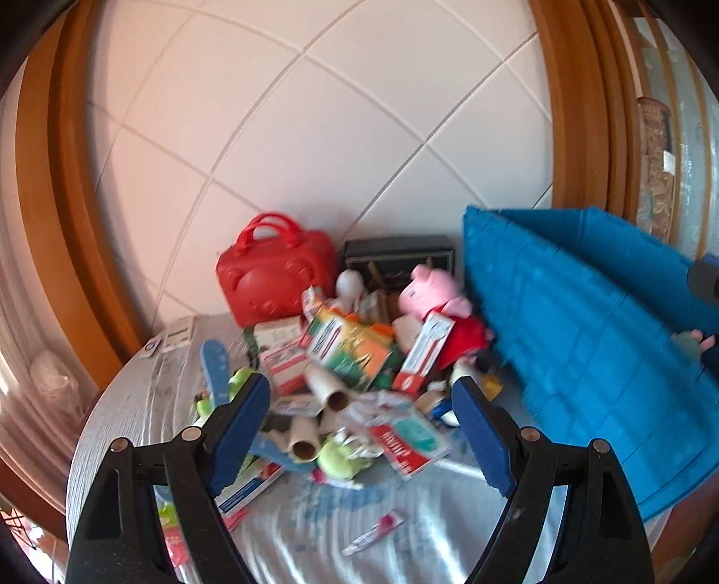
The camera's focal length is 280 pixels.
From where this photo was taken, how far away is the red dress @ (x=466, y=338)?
Looks like 41.4 cm.
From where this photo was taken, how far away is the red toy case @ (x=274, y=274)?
Looks like 58.9 cm.
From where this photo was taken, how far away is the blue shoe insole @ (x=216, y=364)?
Looks like 37.4 cm.
